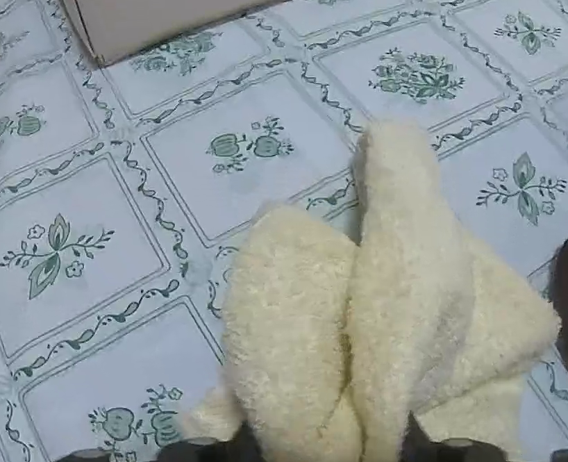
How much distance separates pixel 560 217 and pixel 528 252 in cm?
3.0

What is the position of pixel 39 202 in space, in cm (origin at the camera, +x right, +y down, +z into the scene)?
(-11.7, -1.6, 22.8)

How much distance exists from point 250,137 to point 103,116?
79mm

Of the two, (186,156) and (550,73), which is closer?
(186,156)

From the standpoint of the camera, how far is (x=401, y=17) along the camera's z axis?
0.957 feet

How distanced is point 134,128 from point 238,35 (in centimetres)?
8.2

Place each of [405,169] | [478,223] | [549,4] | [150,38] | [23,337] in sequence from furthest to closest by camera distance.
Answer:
[549,4] → [150,38] → [478,223] → [23,337] → [405,169]

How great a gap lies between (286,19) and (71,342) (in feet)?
0.686

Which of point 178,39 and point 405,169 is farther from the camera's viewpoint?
point 178,39

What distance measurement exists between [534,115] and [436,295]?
17.2 centimetres

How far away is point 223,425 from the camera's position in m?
0.124

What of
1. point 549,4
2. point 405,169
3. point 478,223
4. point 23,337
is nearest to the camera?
point 405,169

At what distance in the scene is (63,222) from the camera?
0.223 meters

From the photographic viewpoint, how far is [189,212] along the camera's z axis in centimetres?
22.6

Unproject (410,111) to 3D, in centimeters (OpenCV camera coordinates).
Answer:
(6.3, -6.2, 25.5)

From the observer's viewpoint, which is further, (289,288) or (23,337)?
(23,337)

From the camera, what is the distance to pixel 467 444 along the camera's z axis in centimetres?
9.9

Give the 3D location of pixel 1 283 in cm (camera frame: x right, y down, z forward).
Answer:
(-12.8, 2.0, 20.8)

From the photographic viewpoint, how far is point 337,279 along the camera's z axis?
14.1 centimetres

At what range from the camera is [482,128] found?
0.251m

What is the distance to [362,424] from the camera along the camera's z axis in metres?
0.111

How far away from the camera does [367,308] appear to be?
0.437ft

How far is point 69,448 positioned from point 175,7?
8.81 inches
